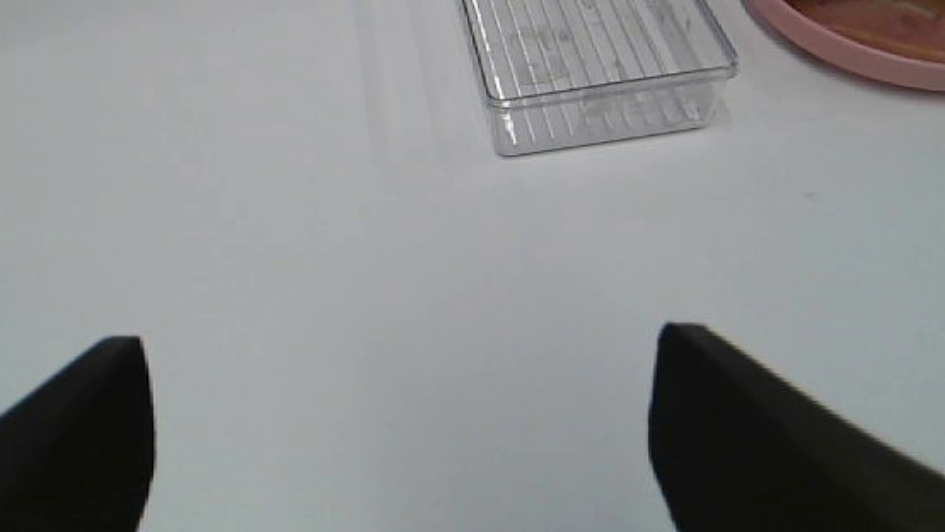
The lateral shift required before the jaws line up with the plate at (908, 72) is 11 inches right.
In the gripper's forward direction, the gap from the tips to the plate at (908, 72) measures 14 inches.
